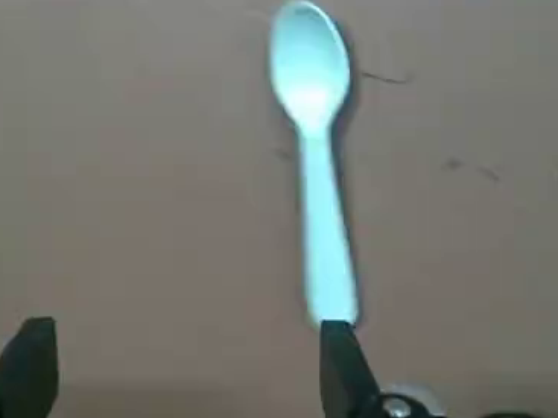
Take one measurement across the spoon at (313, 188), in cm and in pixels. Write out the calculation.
Physical size ≈ 15.6 cm
Edges: (308, 1), (318, 322)
Apparent size = √((318 − 308)² + (322 − 1)²) = 321 px
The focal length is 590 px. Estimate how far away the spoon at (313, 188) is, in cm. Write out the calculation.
Depth = focal length × physical size ÷ apparent size = 590 × 15.6 ÷ 321 = 28.7 cm
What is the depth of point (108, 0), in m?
0.297
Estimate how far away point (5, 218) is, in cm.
36.3
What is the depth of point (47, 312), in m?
0.369
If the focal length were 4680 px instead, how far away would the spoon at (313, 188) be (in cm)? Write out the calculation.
Depth = focal length × physical size ÷ apparent size = 4680 × 15.6 ÷ 321 = 227.4 cm
